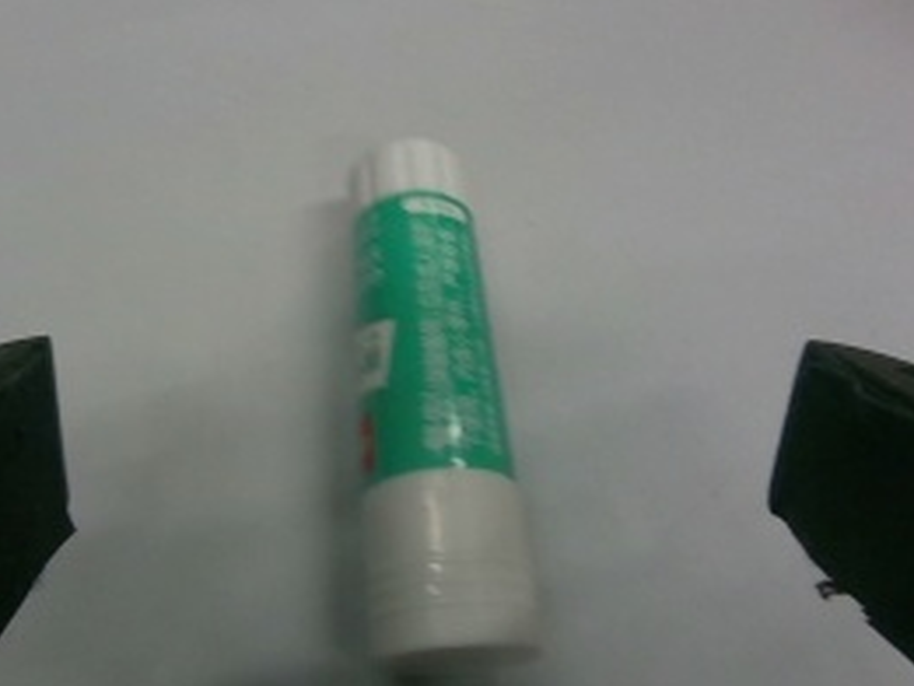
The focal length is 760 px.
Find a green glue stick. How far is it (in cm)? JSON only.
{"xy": [453, 586], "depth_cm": 10.8}
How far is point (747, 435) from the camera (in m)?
0.14
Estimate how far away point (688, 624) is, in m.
0.13
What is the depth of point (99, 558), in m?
0.14
